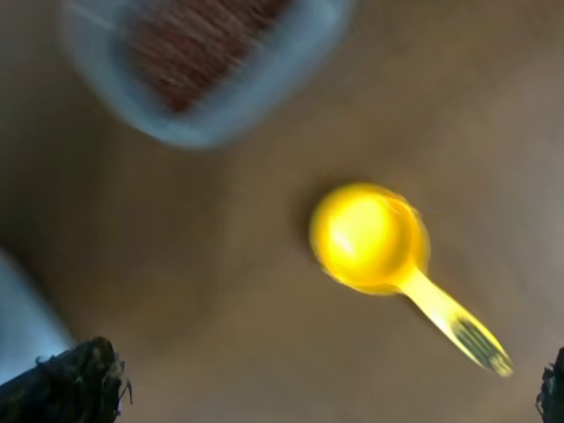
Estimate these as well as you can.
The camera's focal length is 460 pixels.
the yellow scoop at <367, 231> axial distance ahead of gripper: 0.20 metres.
sideways alignment to the yellow scoop at <367, 231>: Right: 0.02 metres.
lateral move to align with the thin handle at <448, 315>: Right: 0.07 metres.
forward distance from the fingertips along the gripper's pointing direction to the thin handle at <448, 315>: 0.17 metres.
